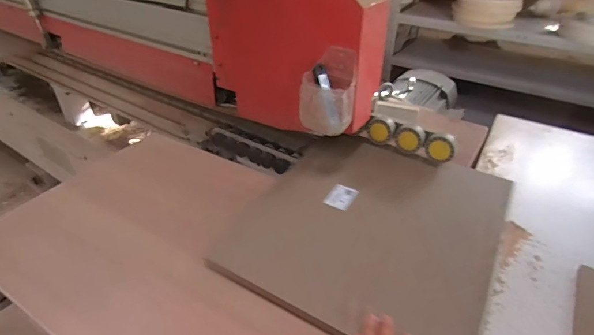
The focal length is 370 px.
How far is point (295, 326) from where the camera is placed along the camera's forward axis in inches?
19.22

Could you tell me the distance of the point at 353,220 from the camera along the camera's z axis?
626 millimetres

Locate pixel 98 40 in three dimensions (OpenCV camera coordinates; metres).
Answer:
(-0.624, -0.400, 1.155)

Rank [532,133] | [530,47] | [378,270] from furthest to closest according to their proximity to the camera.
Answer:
[530,47]
[532,133]
[378,270]

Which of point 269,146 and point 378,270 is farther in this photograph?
point 269,146

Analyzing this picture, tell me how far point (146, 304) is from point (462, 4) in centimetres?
202.4

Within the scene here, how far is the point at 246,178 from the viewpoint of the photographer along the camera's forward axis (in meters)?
0.727

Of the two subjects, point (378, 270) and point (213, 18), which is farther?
point (213, 18)

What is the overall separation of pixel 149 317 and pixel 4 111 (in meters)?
1.751

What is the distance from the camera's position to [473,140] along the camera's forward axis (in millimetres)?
923

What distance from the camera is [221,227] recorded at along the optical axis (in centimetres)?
62.9

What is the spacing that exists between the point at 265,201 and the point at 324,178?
0.125 m

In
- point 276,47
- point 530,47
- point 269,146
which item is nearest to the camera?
point 276,47

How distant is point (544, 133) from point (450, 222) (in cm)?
55.3

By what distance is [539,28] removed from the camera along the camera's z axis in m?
1.837

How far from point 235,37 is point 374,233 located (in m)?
0.488

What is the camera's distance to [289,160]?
2.589 ft

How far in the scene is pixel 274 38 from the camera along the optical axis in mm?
736

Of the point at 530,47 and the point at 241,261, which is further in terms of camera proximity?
the point at 530,47

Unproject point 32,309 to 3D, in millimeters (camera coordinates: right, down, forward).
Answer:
(-373, 200, 518)

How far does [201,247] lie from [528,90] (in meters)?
2.347

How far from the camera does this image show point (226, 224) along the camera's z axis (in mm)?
633

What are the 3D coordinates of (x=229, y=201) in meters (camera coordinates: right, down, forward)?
(-0.124, 0.063, 0.673)
